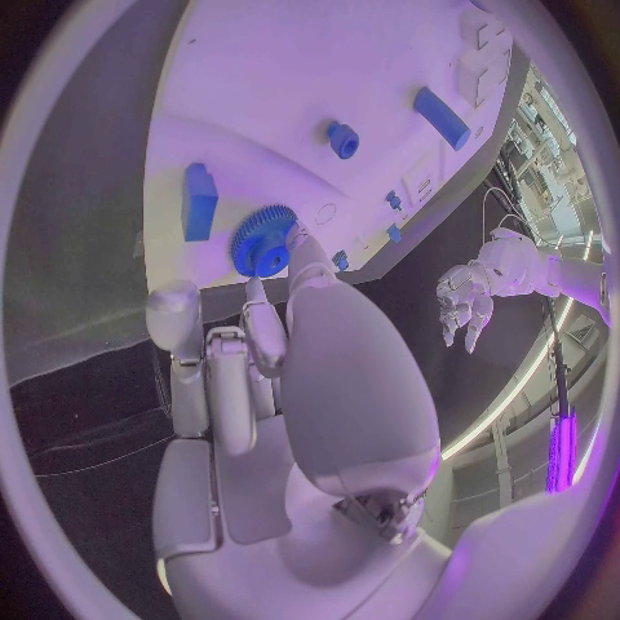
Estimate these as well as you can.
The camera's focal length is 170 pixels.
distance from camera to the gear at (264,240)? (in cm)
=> About 11.7 cm.
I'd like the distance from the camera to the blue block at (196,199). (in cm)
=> Depth: 5.6 cm.
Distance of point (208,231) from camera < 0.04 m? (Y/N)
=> N.
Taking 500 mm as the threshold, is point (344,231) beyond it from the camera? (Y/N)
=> N.
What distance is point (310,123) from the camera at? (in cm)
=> 6.8 cm from the camera.
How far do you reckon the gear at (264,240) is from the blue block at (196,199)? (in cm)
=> Roughly 6.2 cm in a straight line.
